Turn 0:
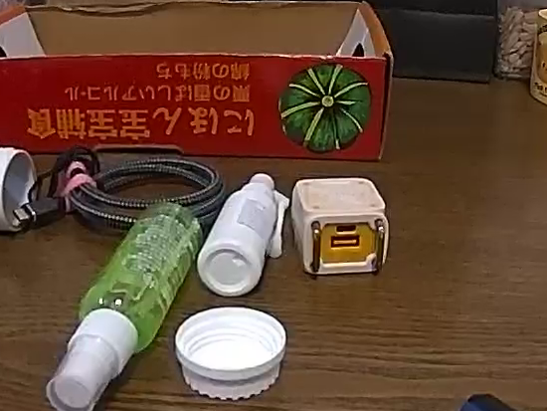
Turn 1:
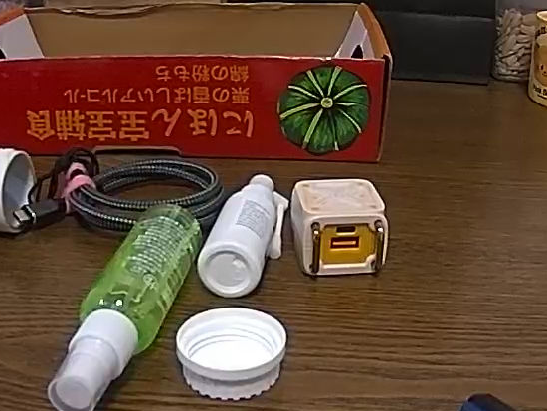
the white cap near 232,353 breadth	4.1 cm
